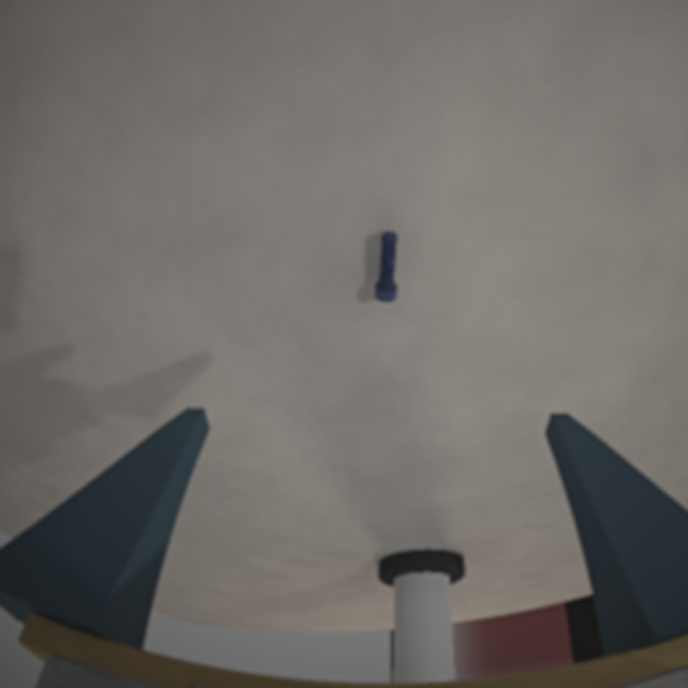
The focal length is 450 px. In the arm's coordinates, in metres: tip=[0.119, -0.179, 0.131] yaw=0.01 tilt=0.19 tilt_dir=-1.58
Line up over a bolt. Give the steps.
Bolt: pixel (386, 269)
Spot straight below the gripper: (381, 197)
Offset right in the image ≈ 0.003 m
Offset up in the image ≈ -0.028 m
Image right, in the arm's axes = (cos(yaw), sin(yaw)) = (cos(0.01), sin(0.01)) = (1.000, 0.010)
Image up, in the arm's axes = (-sin(yaw), cos(yaw)) = (-0.010, 1.000)
Move = offset right · image right + offset up · image up = 0.003 · (1.000, 0.010) + (-0.028) · (-0.010, 1.000) = (0.003, -0.028) m
New position = tip + move = (0.119, -0.179) + (0.003, -0.028) = (0.122, -0.207) m
Distance to move = √(0.003² + (-0.028)²) = 0.028 m
Lined up before the move (within 0.02 m)? 0.028 ≥ 0.02, so no
